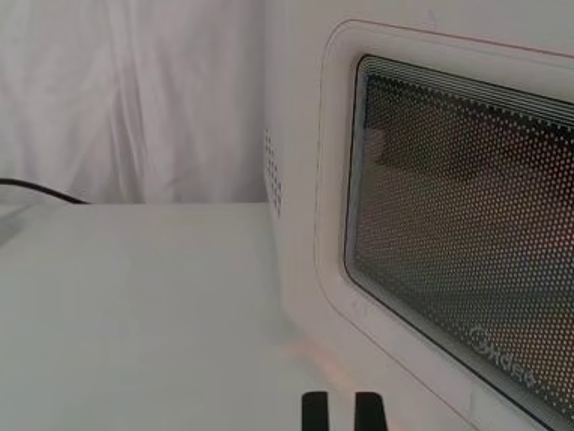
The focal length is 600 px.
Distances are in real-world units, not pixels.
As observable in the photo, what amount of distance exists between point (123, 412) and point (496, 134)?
0.823ft

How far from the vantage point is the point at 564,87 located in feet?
0.612

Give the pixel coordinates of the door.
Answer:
(558, 277)

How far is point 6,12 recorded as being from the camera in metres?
0.601

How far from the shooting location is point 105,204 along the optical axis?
621 millimetres

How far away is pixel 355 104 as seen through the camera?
294 millimetres

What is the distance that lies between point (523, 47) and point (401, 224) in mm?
103

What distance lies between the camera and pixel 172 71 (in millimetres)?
637

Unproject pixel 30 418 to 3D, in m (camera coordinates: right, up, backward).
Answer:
(-0.141, -0.112, -0.333)

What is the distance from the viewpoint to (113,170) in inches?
26.39

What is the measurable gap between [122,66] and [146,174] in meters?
0.122

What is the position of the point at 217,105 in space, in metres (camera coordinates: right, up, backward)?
(-0.077, 0.121, -0.657)

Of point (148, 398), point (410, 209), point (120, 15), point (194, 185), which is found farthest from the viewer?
point (194, 185)

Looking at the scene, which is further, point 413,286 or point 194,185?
point 194,185

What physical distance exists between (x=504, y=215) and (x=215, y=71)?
0.478 meters

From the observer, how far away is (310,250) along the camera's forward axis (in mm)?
354

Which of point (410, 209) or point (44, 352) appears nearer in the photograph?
point (410, 209)

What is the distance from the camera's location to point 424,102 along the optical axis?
0.817 feet
